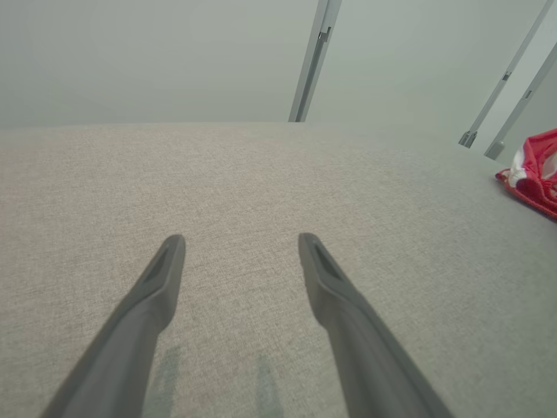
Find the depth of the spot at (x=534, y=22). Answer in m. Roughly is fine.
That's 1.01 metres.
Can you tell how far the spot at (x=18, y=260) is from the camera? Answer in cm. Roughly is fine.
Depth: 14 centimetres.
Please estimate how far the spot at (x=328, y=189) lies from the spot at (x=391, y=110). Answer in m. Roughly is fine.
Estimated: 0.81 metres.
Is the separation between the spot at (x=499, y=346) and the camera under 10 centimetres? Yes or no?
No
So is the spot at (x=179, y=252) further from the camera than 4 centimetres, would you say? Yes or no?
Yes
